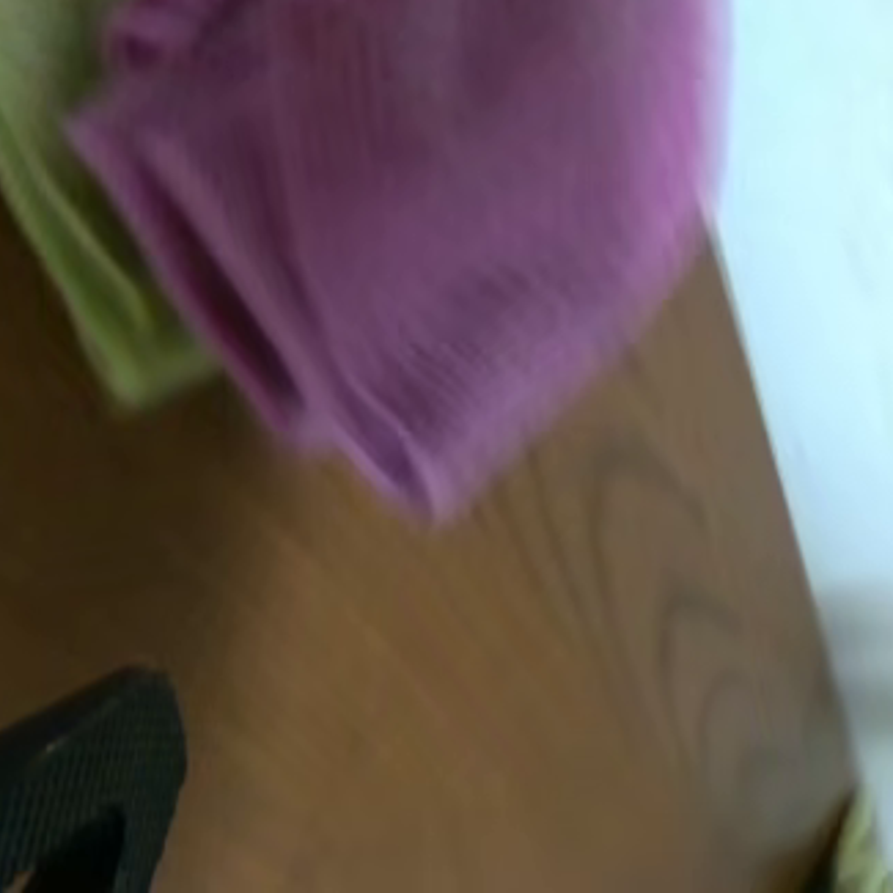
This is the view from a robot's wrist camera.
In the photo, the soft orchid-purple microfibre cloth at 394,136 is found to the left of the gripper.
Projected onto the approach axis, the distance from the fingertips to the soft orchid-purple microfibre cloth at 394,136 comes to 0.117m.
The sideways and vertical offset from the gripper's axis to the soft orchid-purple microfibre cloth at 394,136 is 0.038m left and 0.040m up.
